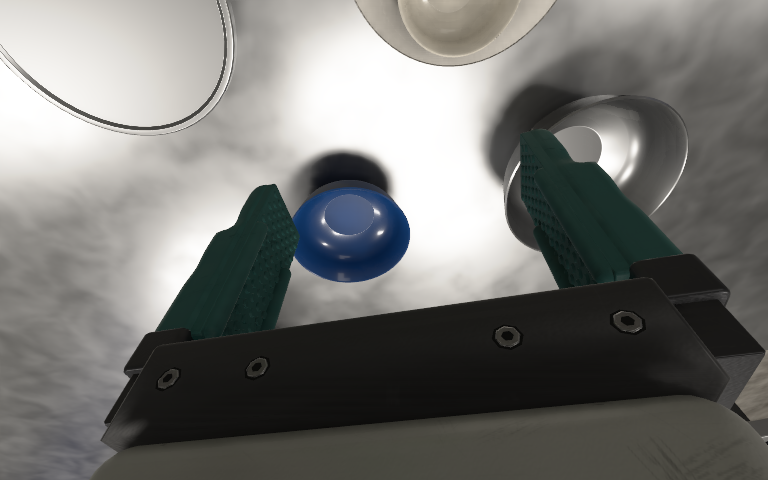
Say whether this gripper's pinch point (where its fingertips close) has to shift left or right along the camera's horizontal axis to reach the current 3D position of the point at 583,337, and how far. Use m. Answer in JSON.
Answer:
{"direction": "right", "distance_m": 0.024}

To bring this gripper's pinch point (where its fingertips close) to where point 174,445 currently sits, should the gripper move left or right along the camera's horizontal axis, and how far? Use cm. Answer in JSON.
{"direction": "left", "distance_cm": 3.9}

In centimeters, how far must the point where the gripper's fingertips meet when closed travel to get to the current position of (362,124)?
23.0

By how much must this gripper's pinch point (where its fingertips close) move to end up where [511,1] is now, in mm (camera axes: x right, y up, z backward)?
(87, 153, -122)

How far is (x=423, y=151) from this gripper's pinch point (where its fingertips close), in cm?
24.6

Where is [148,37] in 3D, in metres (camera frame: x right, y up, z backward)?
(-0.162, 0.140, -0.259)

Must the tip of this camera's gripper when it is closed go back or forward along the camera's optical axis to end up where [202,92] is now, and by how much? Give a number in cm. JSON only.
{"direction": "forward", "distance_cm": 13.2}

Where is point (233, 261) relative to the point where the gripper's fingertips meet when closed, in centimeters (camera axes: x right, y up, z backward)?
(-5.1, -2.7, 3.9)

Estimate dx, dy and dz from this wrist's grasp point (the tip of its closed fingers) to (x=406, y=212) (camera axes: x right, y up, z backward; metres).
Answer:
(0.020, 0.011, -0.279)

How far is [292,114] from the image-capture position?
1.146 feet

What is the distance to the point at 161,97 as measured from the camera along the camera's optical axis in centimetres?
28.4

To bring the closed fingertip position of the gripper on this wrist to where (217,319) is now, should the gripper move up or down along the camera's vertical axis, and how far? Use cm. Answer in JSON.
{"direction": "down", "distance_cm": 4.1}

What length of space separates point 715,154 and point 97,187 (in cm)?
66.2

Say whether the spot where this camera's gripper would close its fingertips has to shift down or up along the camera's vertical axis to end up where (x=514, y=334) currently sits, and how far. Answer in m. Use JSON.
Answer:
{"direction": "down", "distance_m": 0.035}

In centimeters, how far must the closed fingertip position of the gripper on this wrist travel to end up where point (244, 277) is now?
7.0

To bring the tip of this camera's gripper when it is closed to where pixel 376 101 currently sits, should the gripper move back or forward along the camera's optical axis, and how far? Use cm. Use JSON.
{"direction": "forward", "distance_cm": 19.7}

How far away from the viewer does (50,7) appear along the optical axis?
0.799 ft

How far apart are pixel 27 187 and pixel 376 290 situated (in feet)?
1.27

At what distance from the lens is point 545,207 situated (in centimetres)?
11.9
